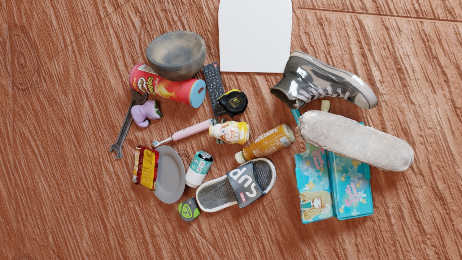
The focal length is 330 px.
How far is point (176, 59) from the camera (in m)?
0.88
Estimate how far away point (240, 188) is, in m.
0.90
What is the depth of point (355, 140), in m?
0.72
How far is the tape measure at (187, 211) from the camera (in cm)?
100.6
